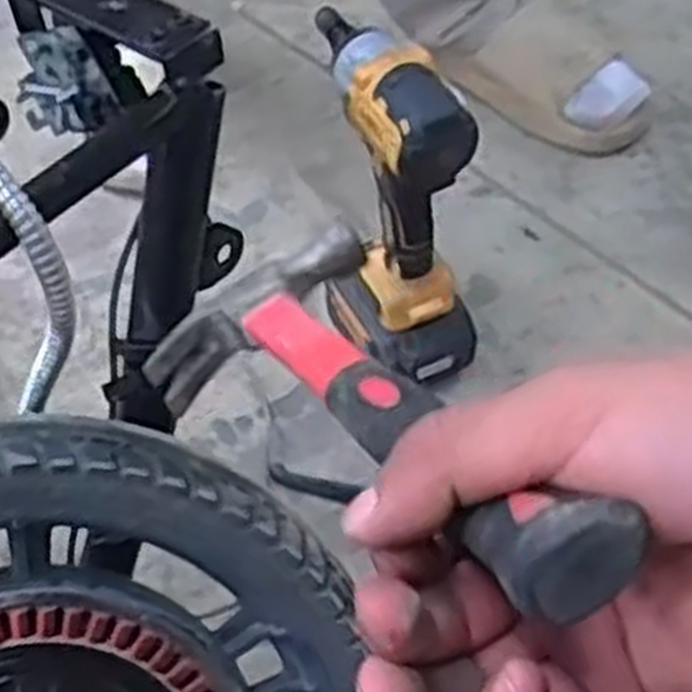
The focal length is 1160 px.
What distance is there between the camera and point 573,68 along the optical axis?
1.08 m

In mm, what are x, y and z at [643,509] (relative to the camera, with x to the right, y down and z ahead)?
(61, 34, 240)

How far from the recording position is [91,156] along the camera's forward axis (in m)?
0.50

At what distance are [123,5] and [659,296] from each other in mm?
588

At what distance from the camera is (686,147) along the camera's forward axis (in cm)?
109.8

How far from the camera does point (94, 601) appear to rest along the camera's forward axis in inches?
21.54

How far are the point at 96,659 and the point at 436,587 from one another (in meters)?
0.34

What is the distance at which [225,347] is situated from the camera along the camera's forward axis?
1.547 feet

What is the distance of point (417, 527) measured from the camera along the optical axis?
0.846 feet

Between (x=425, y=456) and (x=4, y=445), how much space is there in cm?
31.4

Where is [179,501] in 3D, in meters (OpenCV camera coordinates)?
(-0.080, 0.075, 0.545)

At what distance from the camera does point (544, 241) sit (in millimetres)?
1031

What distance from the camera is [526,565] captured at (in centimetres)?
23.4

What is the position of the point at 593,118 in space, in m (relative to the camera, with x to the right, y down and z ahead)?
(0.223, -0.202, 1.093)

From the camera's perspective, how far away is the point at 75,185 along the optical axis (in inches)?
19.29
